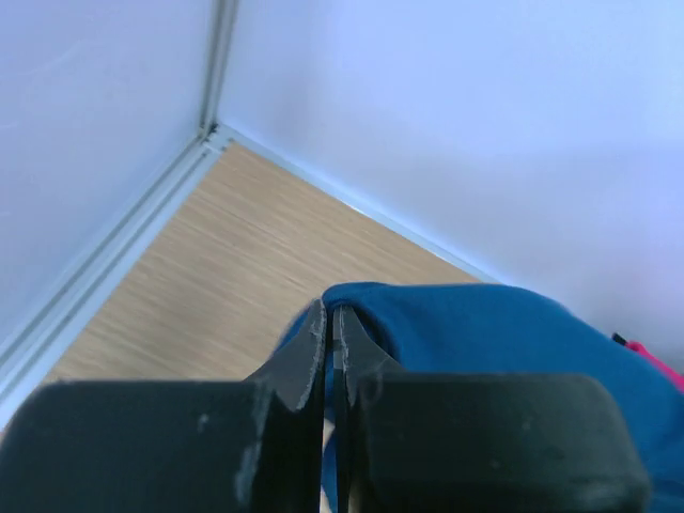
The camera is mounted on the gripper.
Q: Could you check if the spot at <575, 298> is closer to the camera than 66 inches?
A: yes
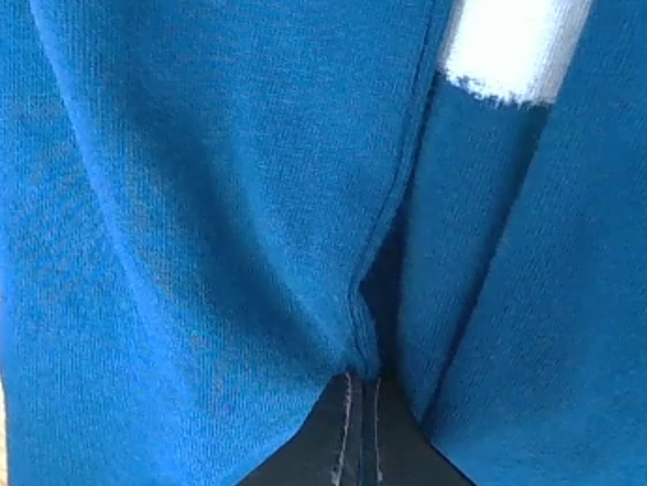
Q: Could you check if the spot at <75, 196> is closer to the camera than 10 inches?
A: yes
